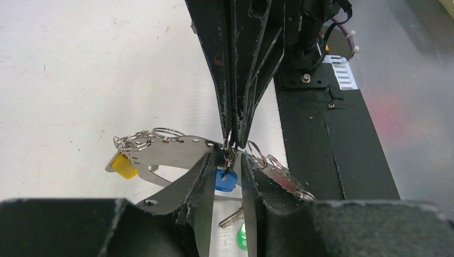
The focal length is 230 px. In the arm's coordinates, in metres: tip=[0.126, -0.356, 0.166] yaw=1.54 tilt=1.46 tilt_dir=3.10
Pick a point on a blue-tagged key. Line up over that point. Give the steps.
Blue-tagged key: at (226, 184)
Where the gripper would land: (227, 159)
Gap right in the image ≈ -0.001 m
Gap up in the image ≈ -0.009 m
Image right, in the arm's axes = (cos(yaw), sin(yaw)) = (cos(1.54), sin(1.54)) = (0.031, 1.000)
Image up, in the arm's axes = (-sin(yaw), cos(yaw)) = (-1.000, 0.031)
Move = gap right × image right + gap up × image up = -0.001 × (0.031, 1.000) + (-0.009) × (-1.000, 0.031) = (0.009, -0.001) m
Target = tip + move = (0.126, -0.356) + (0.009, -0.001) = (0.135, -0.357) m
Length of the move = √(0.009² + (-0.001)²) = 0.009 m
Lined up to begin with (within 0.02 m)? 0.009 < 0.02, so yes
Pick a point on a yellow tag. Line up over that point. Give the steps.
Yellow tag: at (122, 166)
Where the gripper would land: (227, 159)
Gap right in the image ≈ -0.075 m
Gap up in the image ≈ 0.002 m
Image right, in the arm's axes = (cos(yaw), sin(yaw)) = (cos(1.54), sin(1.54)) = (0.031, 1.000)
Image up, in the arm's axes = (-sin(yaw), cos(yaw)) = (-1.000, 0.031)
Move = gap right × image right + gap up × image up = -0.075 × (0.031, 1.000) + 0.002 × (-1.000, 0.031) = (-0.004, -0.075) m
Target = tip + move = (0.126, -0.356) + (-0.004, -0.075) = (0.122, -0.431) m
Length of the move = √((-0.004)² + (-0.075)²) = 0.075 m
Lined up to begin with (within 0.02 m)? 0.075 ≥ 0.02, so no
